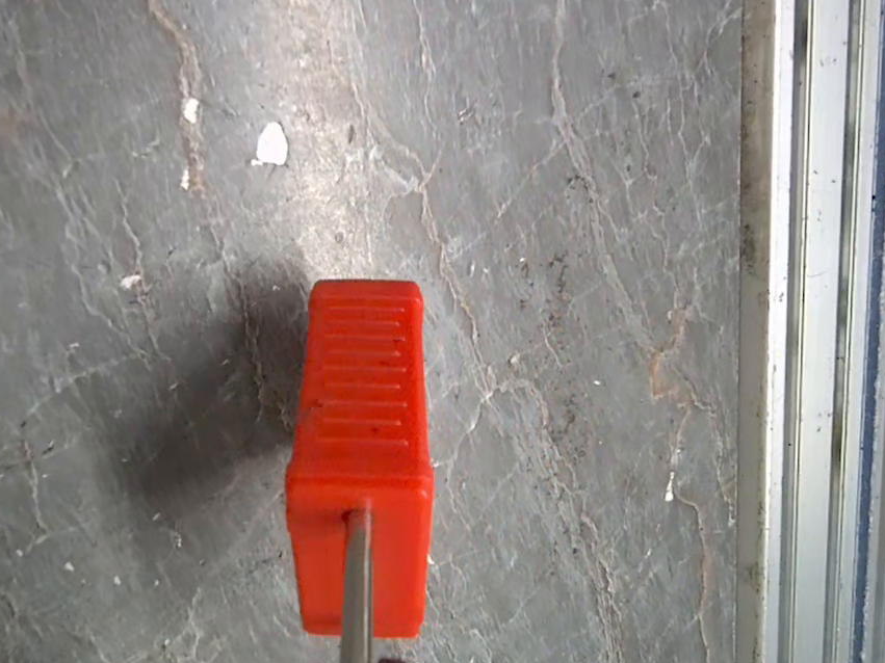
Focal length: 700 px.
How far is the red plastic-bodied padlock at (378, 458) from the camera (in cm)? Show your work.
True size ≈ 1.9 cm
Endpoints: (293, 455), (429, 460)
Size in the image = √((429 − 293)² + (460 − 455)²) = 136 px
Depth = focal length × true size ÷ size in the image = 700 × 1.9 ÷ 136 = 9.8 cm
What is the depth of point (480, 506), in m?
0.178
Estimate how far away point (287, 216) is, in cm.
14.2
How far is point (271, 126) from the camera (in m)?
0.138
